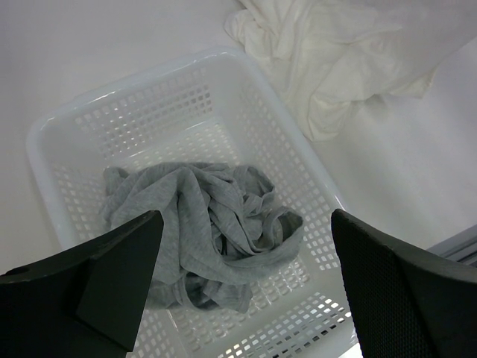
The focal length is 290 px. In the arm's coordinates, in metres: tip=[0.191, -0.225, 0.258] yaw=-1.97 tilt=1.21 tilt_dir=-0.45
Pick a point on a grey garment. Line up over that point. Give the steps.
Grey garment: pixel (226, 240)
Where the gripper would land: (226, 250)
Offset right in the image ≈ 0.000 m
Offset up in the image ≈ 0.011 m
Image right, in the arm's axes = (cos(yaw), sin(yaw)) = (cos(-1.97), sin(-1.97)) = (-0.389, -0.921)
Image up, in the arm's axes = (-sin(yaw), cos(yaw)) = (0.921, -0.389)
Move = offset right * image right + offset up * image up = 0.000 * (-0.389, -0.921) + 0.011 * (0.921, -0.389) = (0.010, -0.004) m
New position = tip + move = (0.191, -0.225) + (0.010, -0.004) = (0.201, -0.229) m
Length of the move = sqrt(0.010^2 + (-0.004)^2) = 0.011 m
Lined up to begin with (within 0.02 m)? 0.011 < 0.02, so yes
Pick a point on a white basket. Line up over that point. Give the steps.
White basket: pixel (206, 106)
Where the gripper would land: (226, 250)
Offset right in the image ≈ -0.029 m
Offset up in the image ≈ 0.198 m
Image right, in the arm's axes = (cos(yaw), sin(yaw)) = (cos(-1.97), sin(-1.97)) = (-0.389, -0.921)
Image up, in the arm's axes = (-sin(yaw), cos(yaw)) = (0.921, -0.389)
Move = offset right * image right + offset up * image up = -0.029 * (-0.389, -0.921) + 0.198 * (0.921, -0.389) = (0.194, -0.050) m
New position = tip + move = (0.191, -0.225) + (0.194, -0.050) = (0.385, -0.275) m
Length of the move = sqrt(0.194^2 + (-0.050)^2) = 0.200 m
Lined up to begin with (within 0.02 m)? 0.200 >= 0.02, so no
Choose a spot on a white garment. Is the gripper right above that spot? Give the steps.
White garment: pixel (329, 55)
Where the gripper would land: (226, 250)
Offset right in the image ≈ 0.150 m
Offset up in the image ≈ 0.289 m
Image right, in the arm's axes = (cos(yaw), sin(yaw)) = (cos(-1.97), sin(-1.97)) = (-0.389, -0.921)
Image up, in the arm's axes = (-sin(yaw), cos(yaw)) = (0.921, -0.389)
Move = offset right * image right + offset up * image up = 0.150 * (-0.389, -0.921) + 0.289 * (0.921, -0.389) = (0.208, -0.251) m
New position = tip + move = (0.191, -0.225) + (0.208, -0.251) = (0.399, -0.476) m
Length of the move = sqrt(0.208^2 + (-0.251)^2) = 0.326 m
Lined up (within 0.02 m)? 0.326 >= 0.02, so no
